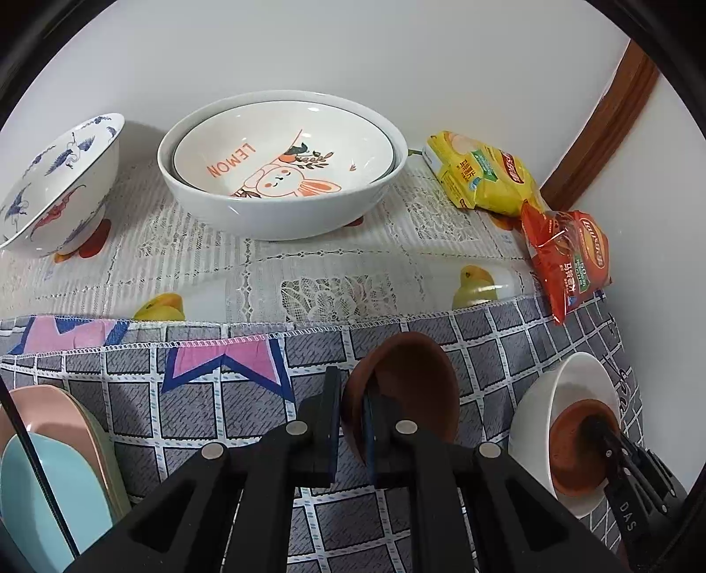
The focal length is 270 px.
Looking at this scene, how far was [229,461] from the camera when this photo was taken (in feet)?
0.209

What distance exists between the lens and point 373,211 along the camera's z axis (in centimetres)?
24.0

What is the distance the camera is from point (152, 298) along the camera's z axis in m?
0.156

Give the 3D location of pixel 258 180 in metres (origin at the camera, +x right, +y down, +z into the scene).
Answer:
(-0.080, -0.112, 0.212)

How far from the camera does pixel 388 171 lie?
0.180 metres

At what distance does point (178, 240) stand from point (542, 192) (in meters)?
0.638

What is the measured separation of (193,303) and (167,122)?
0.760 ft

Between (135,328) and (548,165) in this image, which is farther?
(548,165)

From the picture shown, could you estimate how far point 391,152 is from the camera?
19.1cm

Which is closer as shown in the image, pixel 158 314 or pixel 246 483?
pixel 246 483

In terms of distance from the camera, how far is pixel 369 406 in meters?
0.090

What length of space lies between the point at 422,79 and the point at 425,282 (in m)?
0.256

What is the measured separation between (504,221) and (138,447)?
41.5 centimetres

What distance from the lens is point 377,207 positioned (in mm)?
243

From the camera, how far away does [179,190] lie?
12.6 centimetres

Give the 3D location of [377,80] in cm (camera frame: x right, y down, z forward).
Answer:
(3.2, -25.7, 22.8)

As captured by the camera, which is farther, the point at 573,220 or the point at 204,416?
the point at 573,220

